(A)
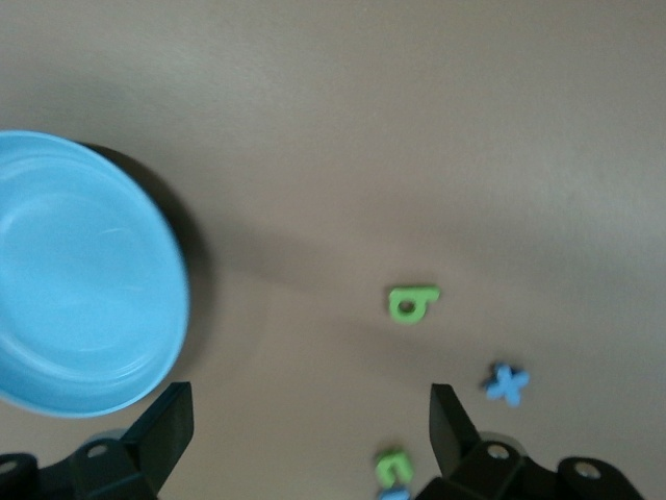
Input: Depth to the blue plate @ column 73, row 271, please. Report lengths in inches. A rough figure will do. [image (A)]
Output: 11
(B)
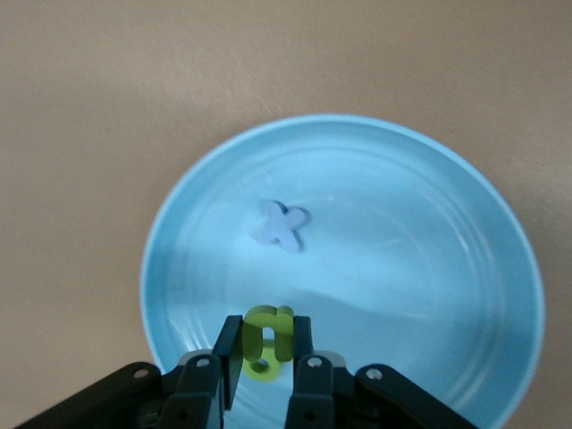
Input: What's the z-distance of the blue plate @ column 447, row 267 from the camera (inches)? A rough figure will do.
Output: 7
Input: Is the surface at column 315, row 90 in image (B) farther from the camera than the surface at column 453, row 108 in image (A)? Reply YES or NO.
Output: NO
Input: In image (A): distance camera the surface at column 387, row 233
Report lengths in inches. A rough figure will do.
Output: 10
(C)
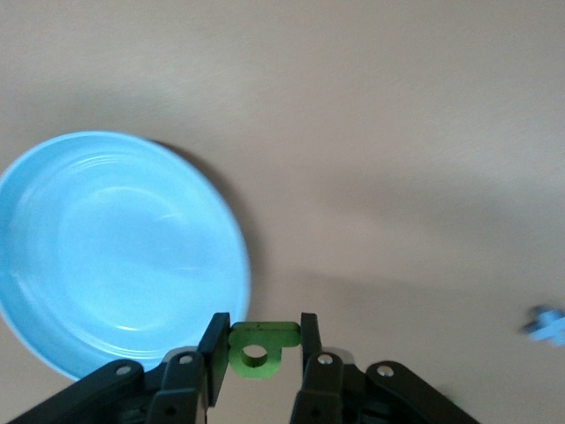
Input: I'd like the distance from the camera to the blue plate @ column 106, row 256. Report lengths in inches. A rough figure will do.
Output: 10
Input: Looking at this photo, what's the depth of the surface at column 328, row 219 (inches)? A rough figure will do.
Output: 10
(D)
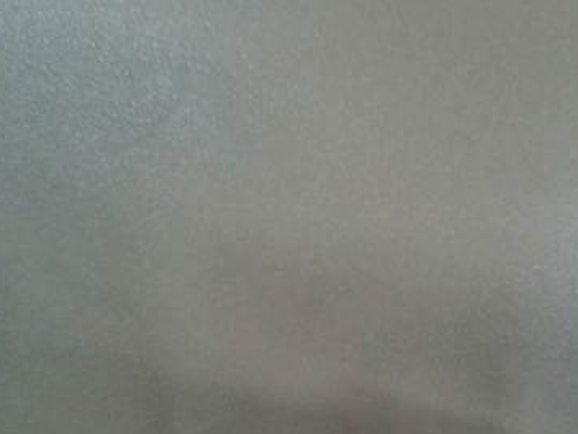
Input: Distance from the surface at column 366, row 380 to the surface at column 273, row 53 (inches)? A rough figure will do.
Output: 3
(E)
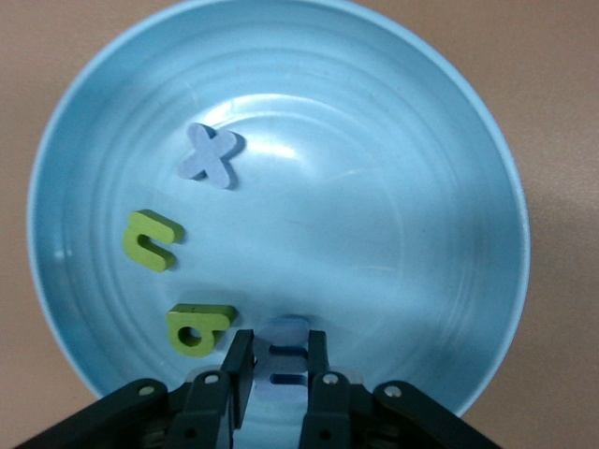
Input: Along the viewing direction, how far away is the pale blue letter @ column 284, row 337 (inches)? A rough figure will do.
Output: 6
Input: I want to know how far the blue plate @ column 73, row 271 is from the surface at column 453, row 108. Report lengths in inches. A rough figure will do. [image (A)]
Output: 11
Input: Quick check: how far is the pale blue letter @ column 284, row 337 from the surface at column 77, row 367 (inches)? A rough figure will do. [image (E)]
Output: 4
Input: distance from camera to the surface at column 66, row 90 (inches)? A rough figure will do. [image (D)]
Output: 6
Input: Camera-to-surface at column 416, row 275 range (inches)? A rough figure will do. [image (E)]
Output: 6
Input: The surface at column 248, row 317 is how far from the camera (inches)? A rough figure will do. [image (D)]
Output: 6
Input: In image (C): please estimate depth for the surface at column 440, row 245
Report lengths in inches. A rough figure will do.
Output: 10
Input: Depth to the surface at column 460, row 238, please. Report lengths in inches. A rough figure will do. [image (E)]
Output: 6
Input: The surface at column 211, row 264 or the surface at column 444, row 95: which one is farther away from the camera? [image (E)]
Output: surface at column 211, row 264
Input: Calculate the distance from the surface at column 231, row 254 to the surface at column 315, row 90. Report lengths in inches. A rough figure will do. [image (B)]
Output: 4
